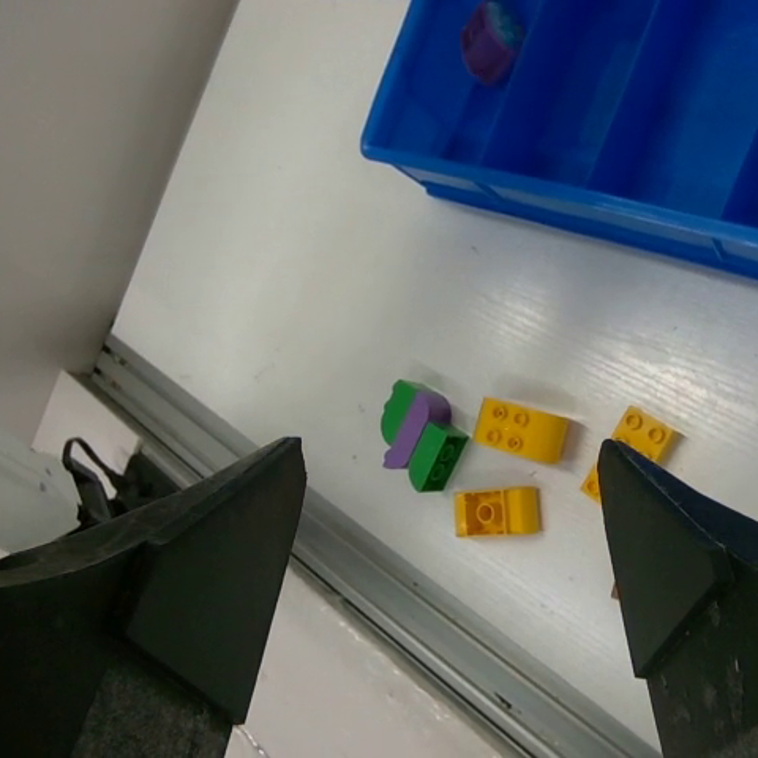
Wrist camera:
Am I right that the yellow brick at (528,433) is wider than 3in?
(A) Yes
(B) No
(B) No
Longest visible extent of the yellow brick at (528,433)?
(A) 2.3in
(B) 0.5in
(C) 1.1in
(A) 2.3in
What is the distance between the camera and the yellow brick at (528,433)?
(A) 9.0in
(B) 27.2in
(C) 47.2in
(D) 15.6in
(D) 15.6in
